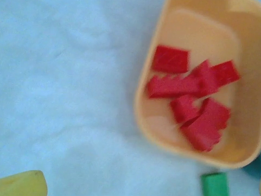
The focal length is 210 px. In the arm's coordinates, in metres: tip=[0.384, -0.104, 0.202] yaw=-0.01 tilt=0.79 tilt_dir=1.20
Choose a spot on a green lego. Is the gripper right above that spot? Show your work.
Green lego: at (215, 189)
Going straight down, the gripper lands at: (102, 168)
Offset right in the image ≈ 0.145 m
Offset up in the image ≈ -0.029 m
Image right, in the arm's axes = (cos(yaw), sin(yaw)) = (cos(-0.01), sin(-0.01)) = (1.000, -0.010)
Image up, in the arm's axes = (-sin(yaw), cos(yaw)) = (0.010, 1.000)
Move = offset right × image right + offset up × image up = 0.145 × (1.000, -0.010) + (-0.029) × (0.010, 1.000) = (0.145, -0.030) m
New position = tip + move = (0.384, -0.104) + (0.145, -0.030) = (0.529, -0.134) m
Distance to move = √(0.145² + (-0.030)²) = 0.148 m
Lined up (within 0.02 m)? 0.148 ≥ 0.02, so no
